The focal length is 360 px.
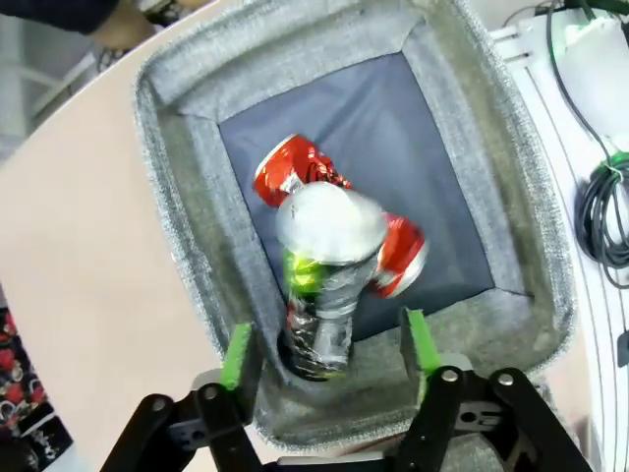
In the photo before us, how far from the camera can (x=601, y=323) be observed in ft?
1.248

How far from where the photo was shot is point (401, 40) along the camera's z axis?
0.825ft

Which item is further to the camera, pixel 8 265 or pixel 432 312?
pixel 8 265

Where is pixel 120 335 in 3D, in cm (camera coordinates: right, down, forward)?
(-19.1, 9.3, 30.5)

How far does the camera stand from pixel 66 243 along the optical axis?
0.307 metres

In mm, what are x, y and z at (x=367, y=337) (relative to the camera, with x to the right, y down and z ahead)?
(41, 76, 272)

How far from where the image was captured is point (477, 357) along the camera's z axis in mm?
237

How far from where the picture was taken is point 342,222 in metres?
0.163

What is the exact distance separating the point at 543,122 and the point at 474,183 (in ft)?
0.750

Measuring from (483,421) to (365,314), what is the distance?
0.592 ft

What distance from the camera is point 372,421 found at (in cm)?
20.7

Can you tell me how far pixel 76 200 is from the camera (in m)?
0.302

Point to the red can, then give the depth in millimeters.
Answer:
(295, 168), 225 millimeters

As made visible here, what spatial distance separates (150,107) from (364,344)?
237mm

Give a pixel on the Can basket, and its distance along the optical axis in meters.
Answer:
(186, 255), 0.209 meters

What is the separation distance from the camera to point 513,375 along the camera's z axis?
3.67 inches

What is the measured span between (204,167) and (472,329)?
247 mm

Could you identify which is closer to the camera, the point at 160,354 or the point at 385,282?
the point at 385,282

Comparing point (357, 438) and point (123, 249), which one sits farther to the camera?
point (123, 249)
